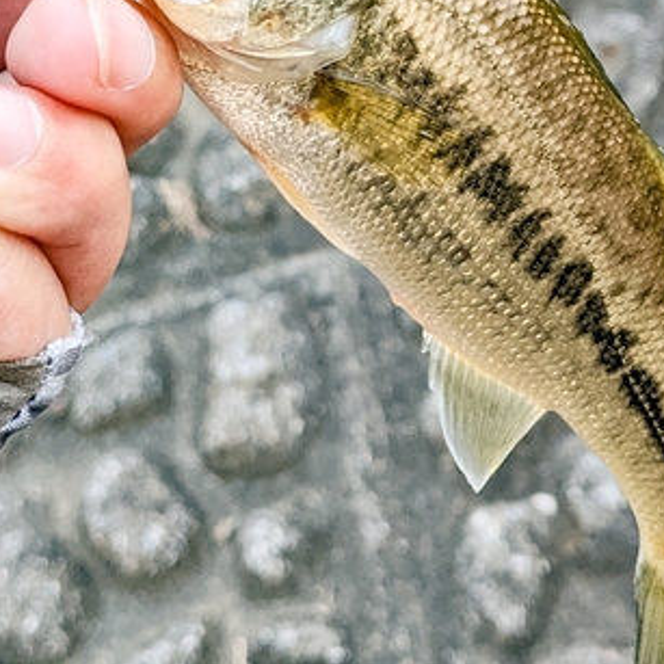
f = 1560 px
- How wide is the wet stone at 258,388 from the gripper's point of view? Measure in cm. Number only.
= 7.3
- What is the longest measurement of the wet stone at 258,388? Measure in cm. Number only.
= 12.0
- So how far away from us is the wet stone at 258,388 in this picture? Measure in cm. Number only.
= 102.3
